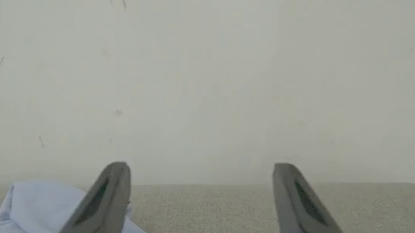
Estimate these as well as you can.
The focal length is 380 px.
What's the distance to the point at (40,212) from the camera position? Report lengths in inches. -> The point at (40,212) sits about 12.2 in away.
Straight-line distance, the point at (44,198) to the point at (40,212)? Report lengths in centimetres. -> Around 1.8 cm.
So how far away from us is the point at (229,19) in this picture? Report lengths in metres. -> Roughly 0.493 m from the viewpoint.
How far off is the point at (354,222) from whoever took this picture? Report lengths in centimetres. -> Roughly 37.2 cm from the viewpoint.
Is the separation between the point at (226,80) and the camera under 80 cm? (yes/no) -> Yes.
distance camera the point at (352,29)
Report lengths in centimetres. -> Its depth is about 49.7 cm.
